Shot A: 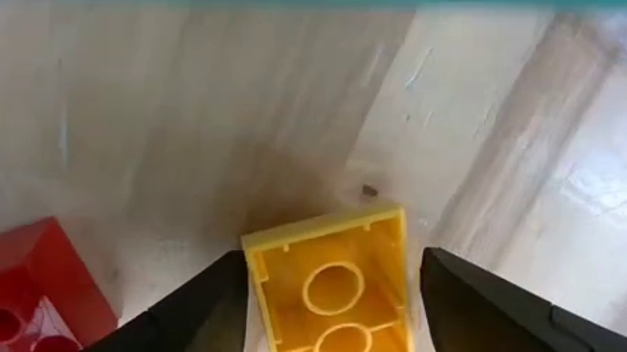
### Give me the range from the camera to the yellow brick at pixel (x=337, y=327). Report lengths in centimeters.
10.0 cm

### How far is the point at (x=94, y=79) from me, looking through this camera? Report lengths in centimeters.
8.9 cm

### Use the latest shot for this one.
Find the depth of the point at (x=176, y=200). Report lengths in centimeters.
10.2 cm

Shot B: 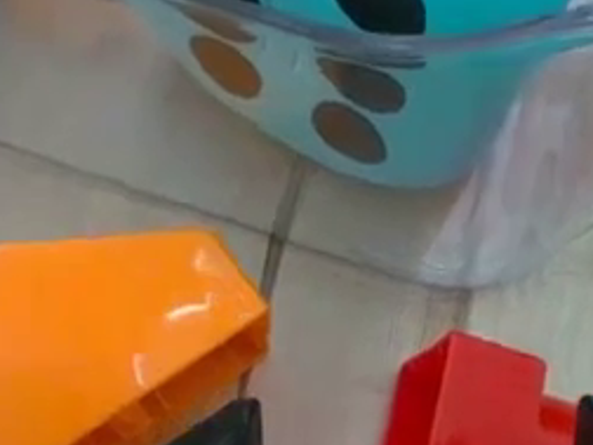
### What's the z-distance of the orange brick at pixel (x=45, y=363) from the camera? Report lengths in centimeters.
12.7 cm

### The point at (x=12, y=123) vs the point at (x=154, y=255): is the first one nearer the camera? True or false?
False

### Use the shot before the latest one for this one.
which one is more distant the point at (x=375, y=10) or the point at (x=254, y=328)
The point at (x=254, y=328)

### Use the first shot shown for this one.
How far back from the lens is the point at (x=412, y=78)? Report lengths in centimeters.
10.5 cm

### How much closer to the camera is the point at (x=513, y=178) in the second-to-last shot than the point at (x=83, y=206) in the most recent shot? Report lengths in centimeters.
5.0 cm

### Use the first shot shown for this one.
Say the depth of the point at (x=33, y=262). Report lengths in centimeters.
8.3 cm

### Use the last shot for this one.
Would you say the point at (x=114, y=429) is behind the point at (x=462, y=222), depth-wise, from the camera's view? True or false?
False

